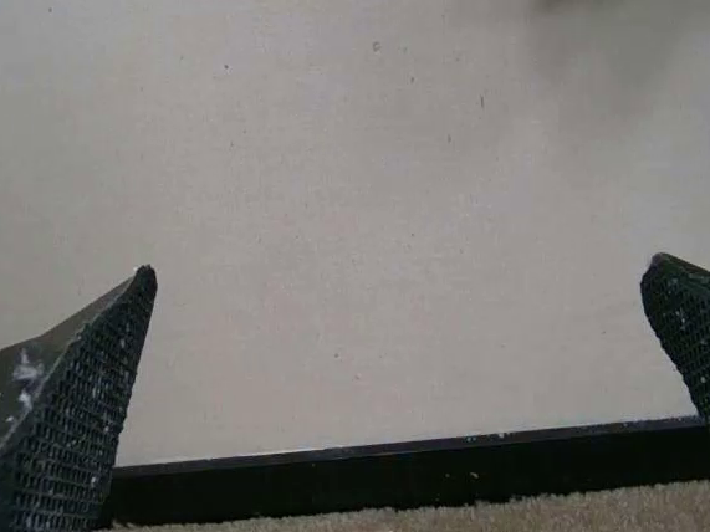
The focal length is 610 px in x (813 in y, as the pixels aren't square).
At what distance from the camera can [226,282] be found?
0.504m

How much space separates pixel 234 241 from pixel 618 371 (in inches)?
13.38

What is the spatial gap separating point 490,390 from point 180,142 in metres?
0.307

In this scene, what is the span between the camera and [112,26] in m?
0.430

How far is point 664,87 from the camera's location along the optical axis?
43.8 cm

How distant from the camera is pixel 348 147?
0.460 m

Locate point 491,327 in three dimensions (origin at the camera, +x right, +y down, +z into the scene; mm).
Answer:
(116, 39, 516)

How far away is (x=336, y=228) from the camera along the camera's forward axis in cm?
48.4

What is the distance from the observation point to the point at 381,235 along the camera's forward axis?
0.486 meters

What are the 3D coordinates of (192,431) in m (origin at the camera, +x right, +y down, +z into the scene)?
(-0.150, 0.115, 0.560)

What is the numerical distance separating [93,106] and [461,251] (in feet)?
0.979

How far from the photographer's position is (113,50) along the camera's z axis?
43.6 centimetres

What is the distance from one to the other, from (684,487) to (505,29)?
0.363 meters

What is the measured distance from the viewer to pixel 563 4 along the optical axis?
418 mm

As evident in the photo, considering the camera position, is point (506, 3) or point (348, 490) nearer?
point (506, 3)

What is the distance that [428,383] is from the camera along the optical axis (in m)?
0.537

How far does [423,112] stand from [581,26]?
0.120 m

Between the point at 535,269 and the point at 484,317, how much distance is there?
0.052 metres

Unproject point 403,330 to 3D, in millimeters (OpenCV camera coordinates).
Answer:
(42, 41, 518)

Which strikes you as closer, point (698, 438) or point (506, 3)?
point (506, 3)

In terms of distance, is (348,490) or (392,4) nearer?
(392,4)
